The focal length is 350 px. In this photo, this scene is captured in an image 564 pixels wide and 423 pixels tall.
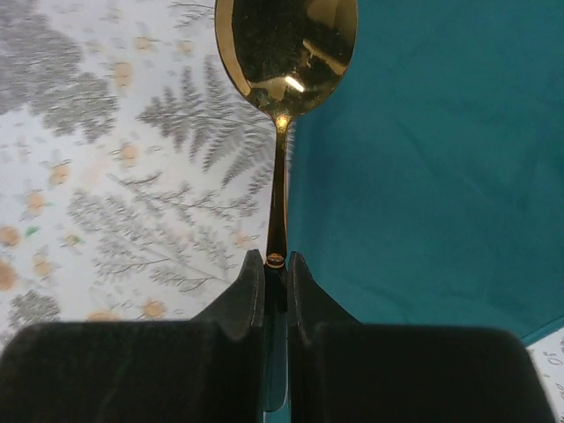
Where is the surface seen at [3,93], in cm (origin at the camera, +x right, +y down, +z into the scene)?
(-21.6, -9.4, 26.5)

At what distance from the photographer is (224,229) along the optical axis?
0.896ft

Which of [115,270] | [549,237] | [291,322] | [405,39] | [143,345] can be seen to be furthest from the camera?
[115,270]

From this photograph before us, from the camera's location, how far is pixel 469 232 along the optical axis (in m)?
0.25

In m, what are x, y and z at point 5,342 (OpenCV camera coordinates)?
(-0.258, 0.118, 0.320)

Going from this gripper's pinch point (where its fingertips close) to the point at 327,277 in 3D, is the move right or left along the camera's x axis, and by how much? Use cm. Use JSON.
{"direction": "right", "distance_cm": 3.6}

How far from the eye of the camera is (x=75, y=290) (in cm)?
30.0

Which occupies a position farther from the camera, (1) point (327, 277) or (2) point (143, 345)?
(1) point (327, 277)

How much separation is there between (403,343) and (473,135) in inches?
9.71

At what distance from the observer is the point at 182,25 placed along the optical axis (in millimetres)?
241

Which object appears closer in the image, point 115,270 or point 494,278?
point 494,278

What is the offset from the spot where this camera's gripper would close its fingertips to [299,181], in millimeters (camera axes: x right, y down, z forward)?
(14, -44, 106)

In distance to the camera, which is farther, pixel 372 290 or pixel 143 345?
pixel 372 290

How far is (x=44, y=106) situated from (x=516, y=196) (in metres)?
0.36

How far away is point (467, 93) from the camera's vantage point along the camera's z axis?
23.2cm

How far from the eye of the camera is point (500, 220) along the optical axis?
249 mm

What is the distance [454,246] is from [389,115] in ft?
0.35

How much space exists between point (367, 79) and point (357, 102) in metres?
0.02

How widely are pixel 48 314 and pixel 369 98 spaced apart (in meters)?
0.33

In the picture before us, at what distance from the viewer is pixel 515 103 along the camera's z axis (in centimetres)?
23.0

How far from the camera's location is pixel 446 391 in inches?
1.20

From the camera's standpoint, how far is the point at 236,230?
10.73 inches

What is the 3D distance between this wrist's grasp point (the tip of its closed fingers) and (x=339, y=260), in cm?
12.7

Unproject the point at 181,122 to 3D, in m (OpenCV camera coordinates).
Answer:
(-0.075, -0.069, 0.257)

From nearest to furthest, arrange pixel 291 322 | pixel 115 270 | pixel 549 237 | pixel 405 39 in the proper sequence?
pixel 291 322
pixel 405 39
pixel 549 237
pixel 115 270

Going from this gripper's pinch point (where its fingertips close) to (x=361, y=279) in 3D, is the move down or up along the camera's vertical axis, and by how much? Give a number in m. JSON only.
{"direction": "down", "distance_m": 0.031}
